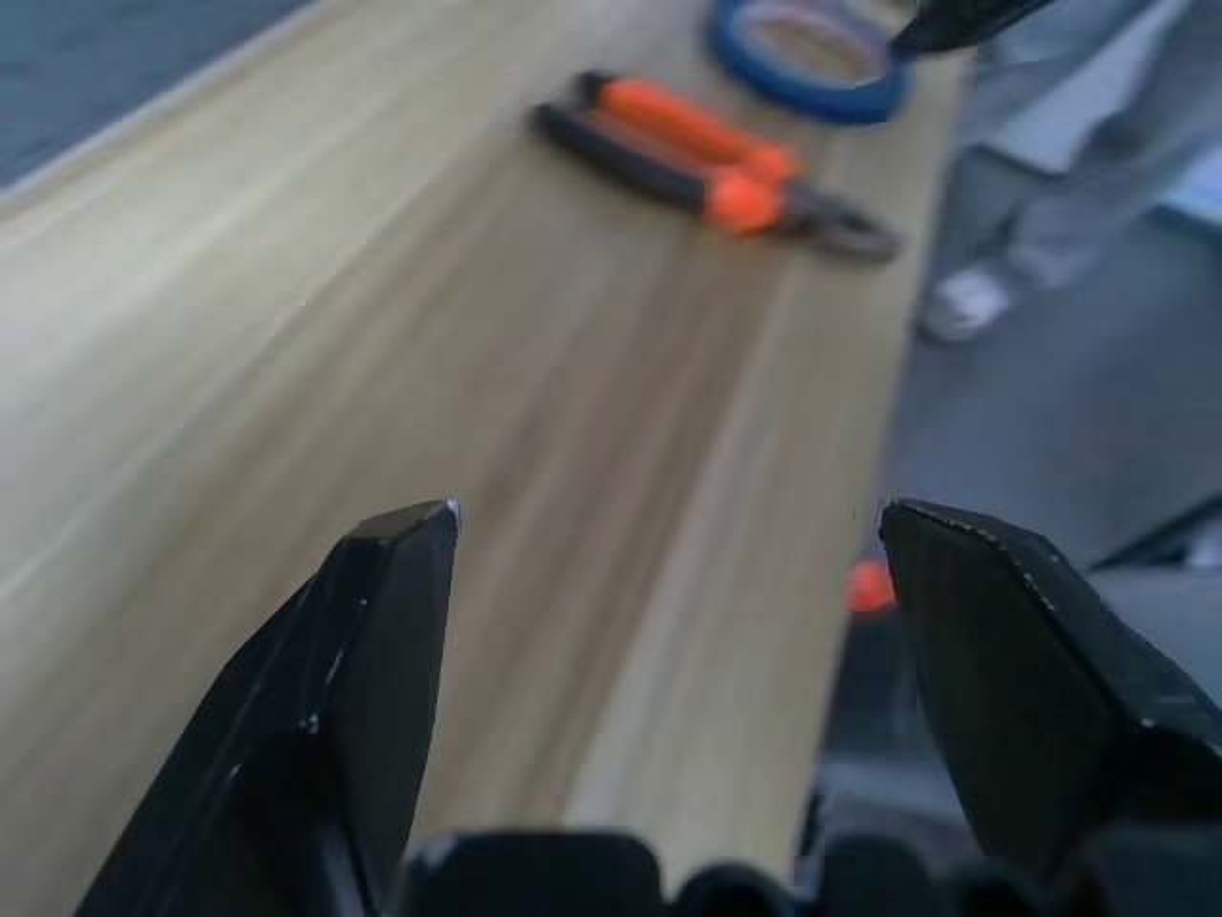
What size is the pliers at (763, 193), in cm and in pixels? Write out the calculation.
Real size ≈ 15.3 cm
Opposite edges: (575, 102), (893, 256)
Size in pixels = √((893 - 575)² + (256 - 102)²) = 353 px
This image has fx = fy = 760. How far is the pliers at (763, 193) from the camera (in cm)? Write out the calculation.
Depth = focal length · real size / size in pixels = 760 · 15.3 / 353 = 32.9 cm
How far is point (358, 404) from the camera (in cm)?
22.1
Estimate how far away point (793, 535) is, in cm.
23.2
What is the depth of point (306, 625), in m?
0.07
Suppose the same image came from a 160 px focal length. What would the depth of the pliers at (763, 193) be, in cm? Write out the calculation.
Depth = focal length · real size / size in pixels = 160 · 15.3 / 353 = 6.9 cm
